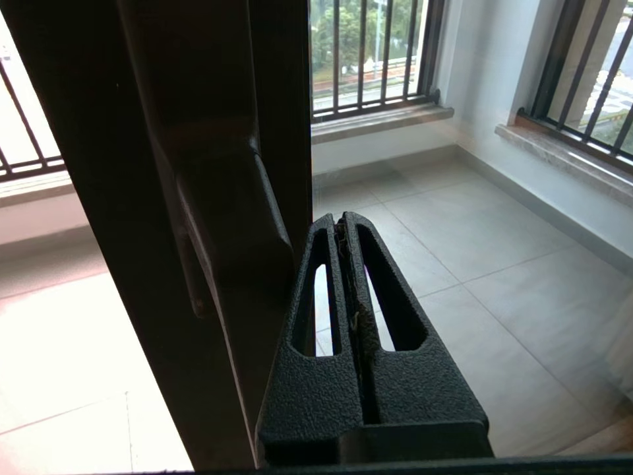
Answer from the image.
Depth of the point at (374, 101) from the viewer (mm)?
2009
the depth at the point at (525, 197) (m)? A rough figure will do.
1.81
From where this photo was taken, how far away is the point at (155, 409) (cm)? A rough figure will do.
118
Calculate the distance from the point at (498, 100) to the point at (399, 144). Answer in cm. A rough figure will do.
47
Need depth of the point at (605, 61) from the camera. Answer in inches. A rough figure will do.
60
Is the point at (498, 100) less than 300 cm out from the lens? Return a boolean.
true
